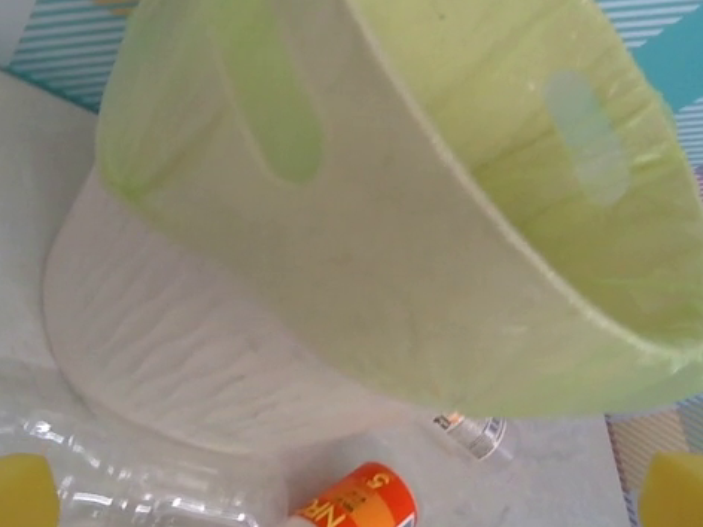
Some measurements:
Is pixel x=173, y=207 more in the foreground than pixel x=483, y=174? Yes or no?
Yes.

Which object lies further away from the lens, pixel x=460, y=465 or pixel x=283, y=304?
pixel x=460, y=465

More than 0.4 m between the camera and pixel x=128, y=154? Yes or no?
No.

